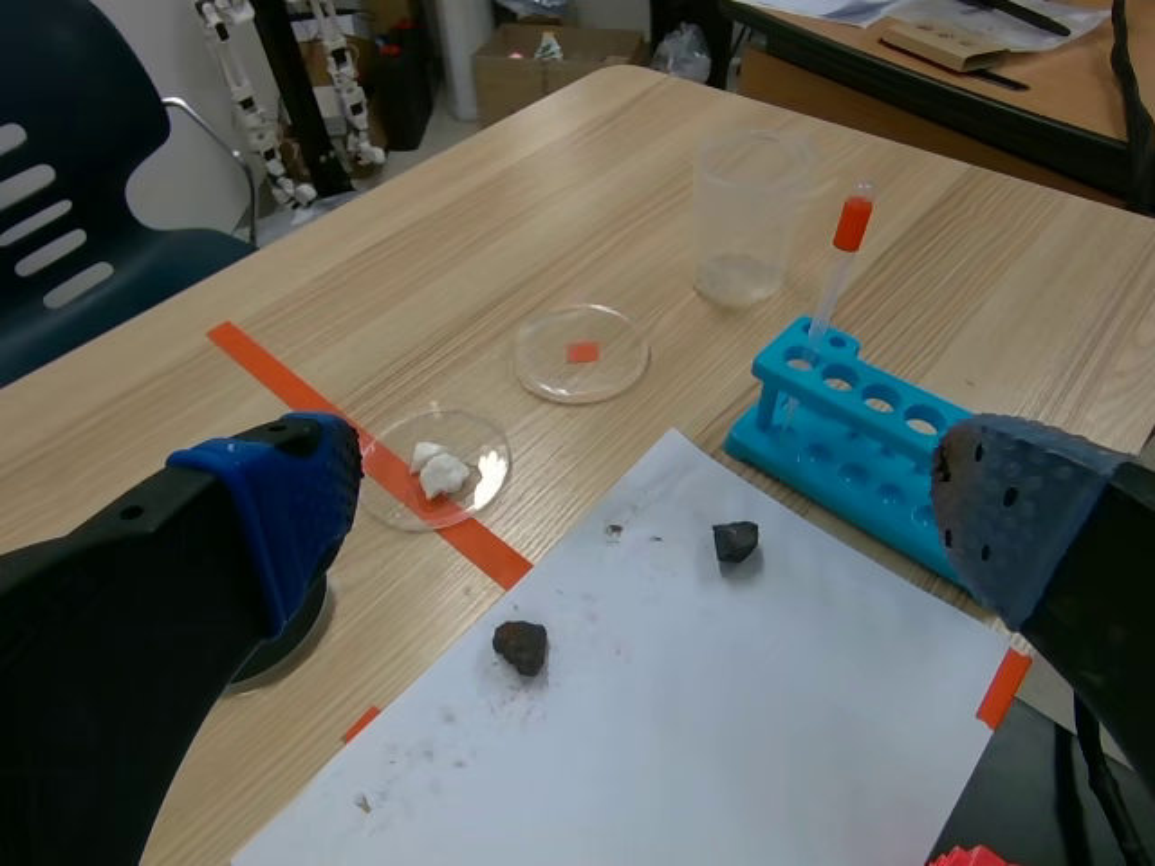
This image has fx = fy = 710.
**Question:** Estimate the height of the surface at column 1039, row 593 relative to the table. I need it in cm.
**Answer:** 24.3 cm.

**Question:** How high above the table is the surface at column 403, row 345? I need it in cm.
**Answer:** 0.0 cm.

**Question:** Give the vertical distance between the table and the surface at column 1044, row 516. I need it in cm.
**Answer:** 25.0 cm.

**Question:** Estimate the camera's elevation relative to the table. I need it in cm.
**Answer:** 32.3 cm.

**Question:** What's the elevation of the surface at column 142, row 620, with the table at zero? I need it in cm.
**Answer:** 25.9 cm.

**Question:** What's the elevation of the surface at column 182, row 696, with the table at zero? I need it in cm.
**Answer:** 24.8 cm.

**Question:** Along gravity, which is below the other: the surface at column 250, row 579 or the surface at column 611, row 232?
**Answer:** The surface at column 611, row 232.

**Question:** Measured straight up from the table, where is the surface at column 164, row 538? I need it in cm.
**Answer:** 26.2 cm.

